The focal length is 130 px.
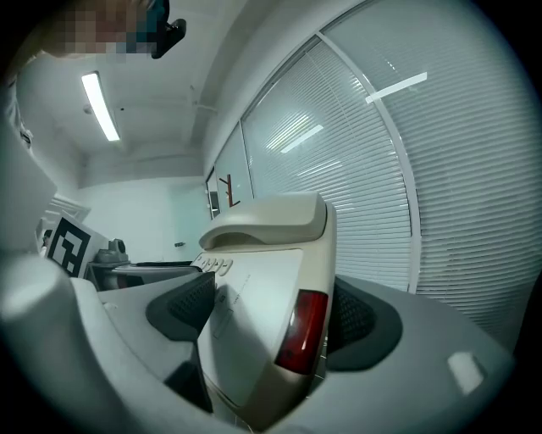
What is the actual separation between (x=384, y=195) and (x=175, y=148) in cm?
415.0

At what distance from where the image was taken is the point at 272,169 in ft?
3.33

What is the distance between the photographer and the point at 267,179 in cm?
107.6

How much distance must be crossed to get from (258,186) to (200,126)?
2.71 m

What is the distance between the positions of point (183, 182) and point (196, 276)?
11.836ft

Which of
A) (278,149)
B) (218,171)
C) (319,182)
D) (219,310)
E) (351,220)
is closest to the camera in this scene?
(219,310)

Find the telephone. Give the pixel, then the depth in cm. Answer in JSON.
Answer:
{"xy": [262, 287], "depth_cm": 7.8}

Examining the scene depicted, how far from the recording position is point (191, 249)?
276.8 centimetres

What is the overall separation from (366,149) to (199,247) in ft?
11.28

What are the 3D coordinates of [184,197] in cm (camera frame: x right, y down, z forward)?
(-211.7, -41.5, 282.7)

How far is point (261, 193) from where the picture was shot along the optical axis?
116.3 centimetres

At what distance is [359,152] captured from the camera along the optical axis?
20.19 inches

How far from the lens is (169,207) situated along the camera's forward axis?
2595 millimetres

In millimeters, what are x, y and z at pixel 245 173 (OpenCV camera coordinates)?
(-264, -453, 1351)

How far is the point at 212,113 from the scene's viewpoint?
206.5 centimetres

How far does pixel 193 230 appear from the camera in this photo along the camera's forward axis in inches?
112.77

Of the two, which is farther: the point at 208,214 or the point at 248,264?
the point at 208,214

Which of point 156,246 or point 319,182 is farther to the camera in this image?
point 156,246
